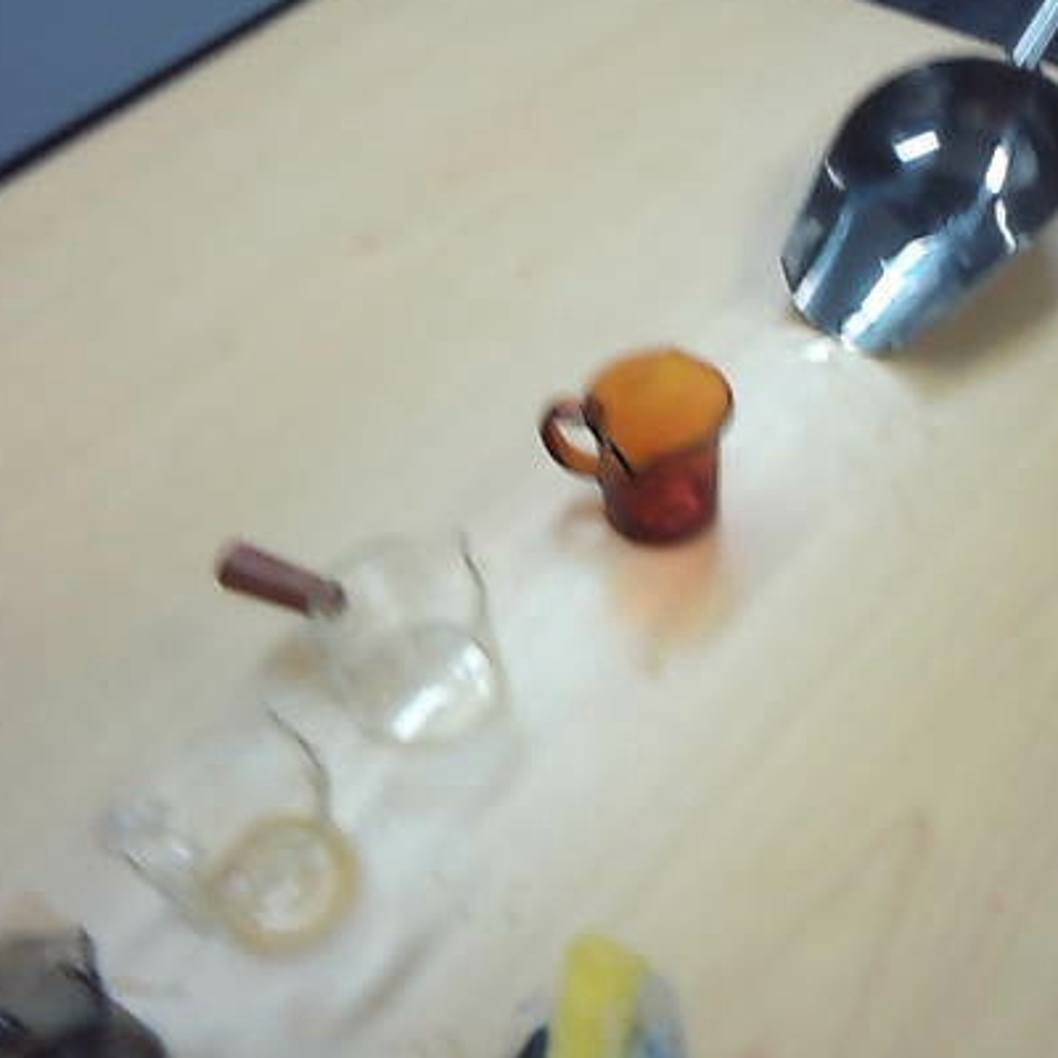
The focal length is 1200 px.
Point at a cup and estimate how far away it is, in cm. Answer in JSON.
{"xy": [654, 411], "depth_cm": 47.5}
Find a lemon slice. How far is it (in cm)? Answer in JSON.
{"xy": [593, 1024], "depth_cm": 9.9}
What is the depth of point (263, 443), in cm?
53.3
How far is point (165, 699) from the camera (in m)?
0.457
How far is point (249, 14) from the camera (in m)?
2.000
